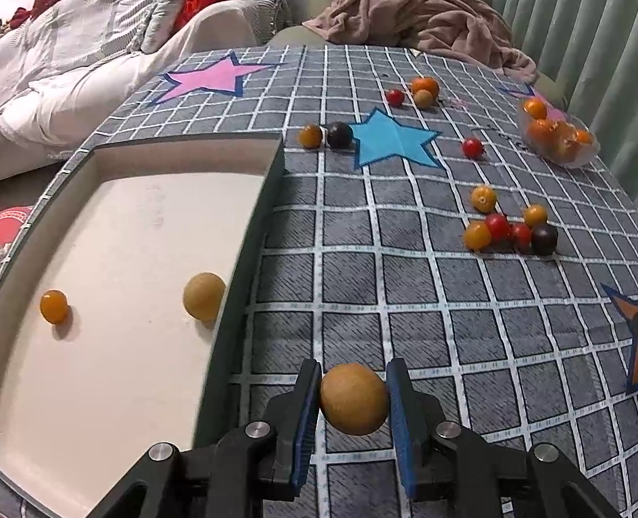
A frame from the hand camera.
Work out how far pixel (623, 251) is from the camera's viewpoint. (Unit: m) Close to 0.231 m.
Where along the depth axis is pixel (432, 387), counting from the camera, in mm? I'd estimate 158 mm.
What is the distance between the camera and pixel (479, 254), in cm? 21.9 cm or so.
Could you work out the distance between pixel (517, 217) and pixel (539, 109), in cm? Around 21.0 cm.
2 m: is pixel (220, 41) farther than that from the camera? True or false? false
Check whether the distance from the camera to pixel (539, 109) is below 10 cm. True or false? false
